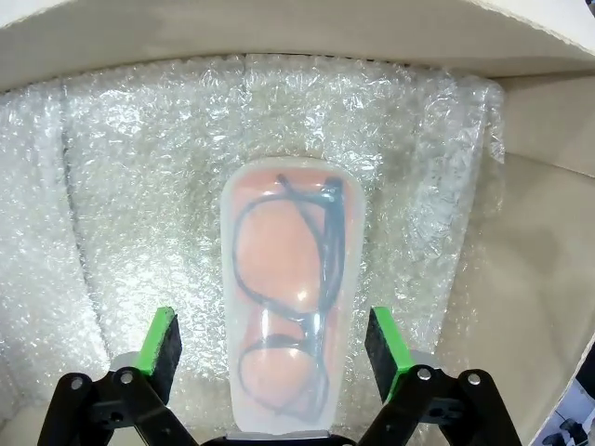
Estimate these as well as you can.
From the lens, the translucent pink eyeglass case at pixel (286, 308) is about 0.153 m away.
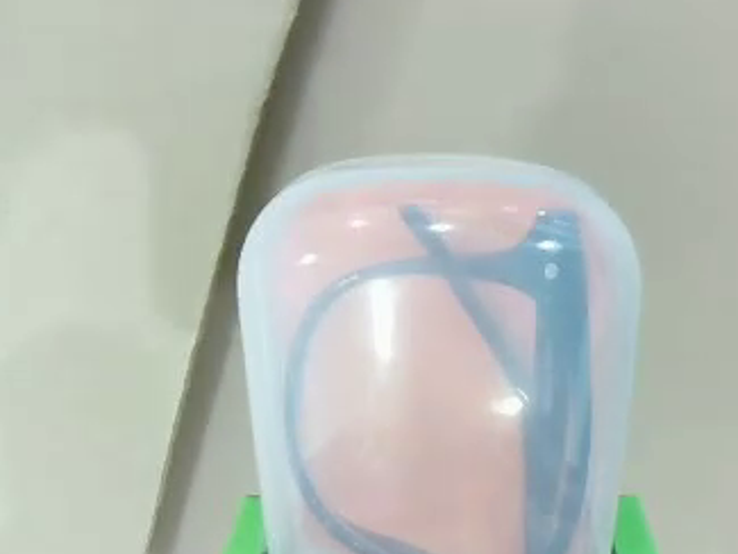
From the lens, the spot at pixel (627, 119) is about 0.289 m away.
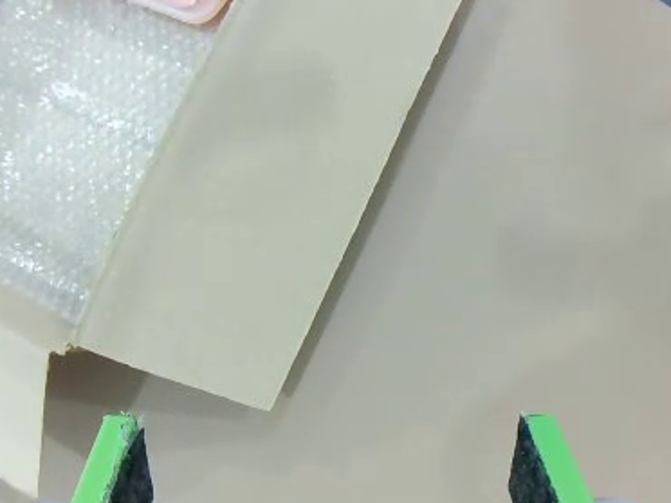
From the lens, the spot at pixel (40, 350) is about 0.324 m away.
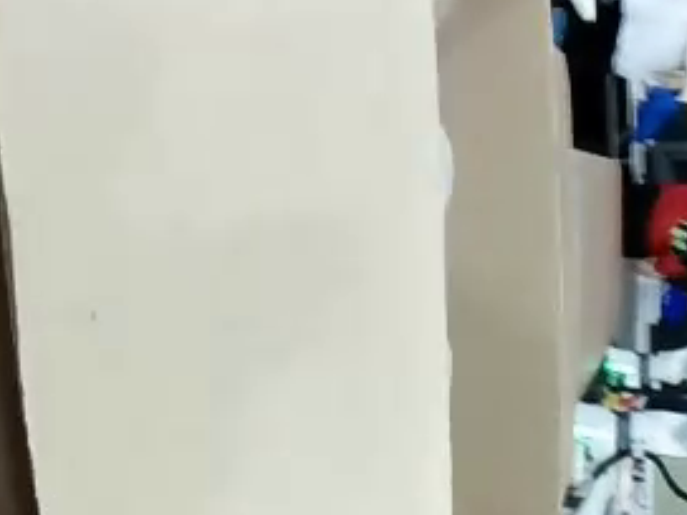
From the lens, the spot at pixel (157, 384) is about 0.196 m away.
